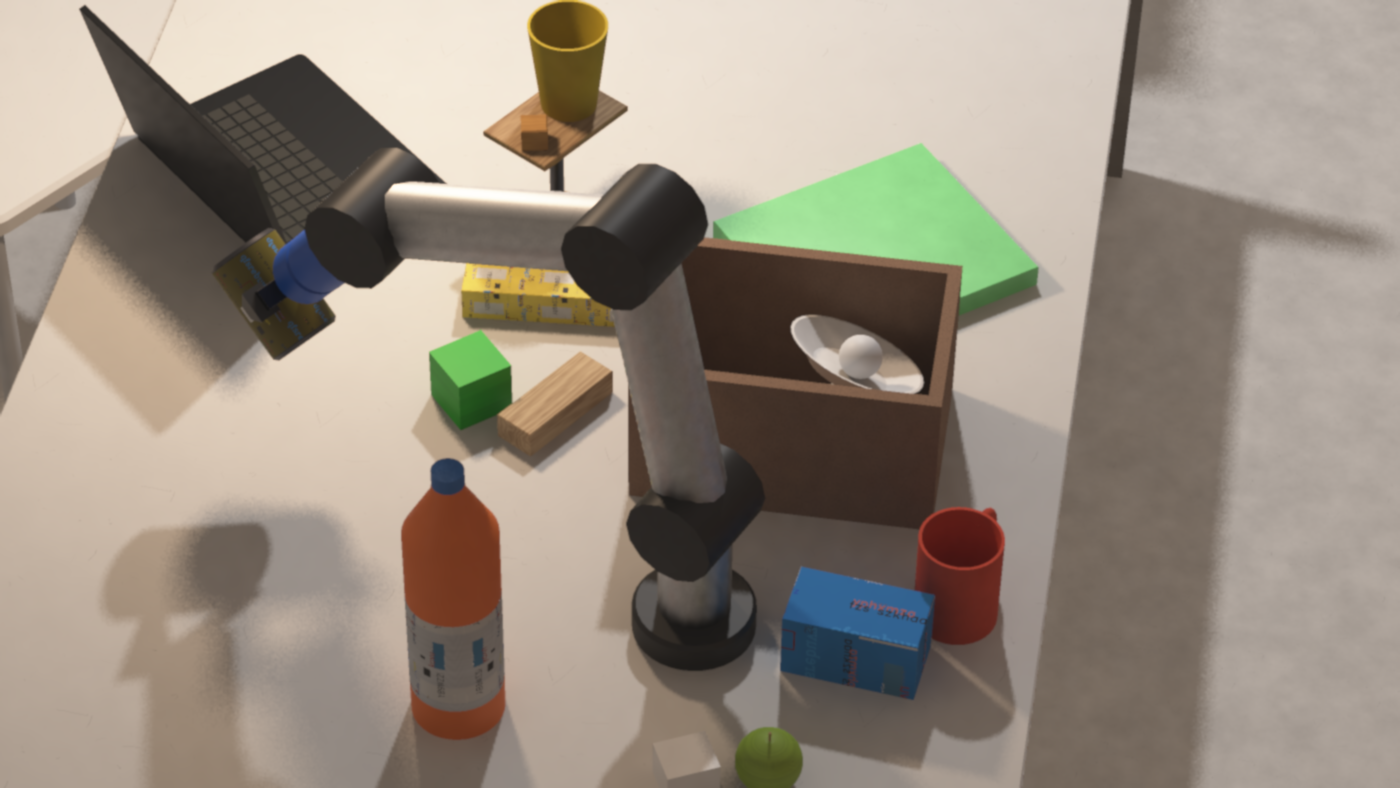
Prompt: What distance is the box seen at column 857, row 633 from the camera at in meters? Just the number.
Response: 3.55

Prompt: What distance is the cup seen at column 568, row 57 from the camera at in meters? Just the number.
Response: 3.90

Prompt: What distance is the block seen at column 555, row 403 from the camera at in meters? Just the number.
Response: 3.82

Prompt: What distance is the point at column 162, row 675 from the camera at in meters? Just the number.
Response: 3.60

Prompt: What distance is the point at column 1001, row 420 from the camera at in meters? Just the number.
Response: 3.86

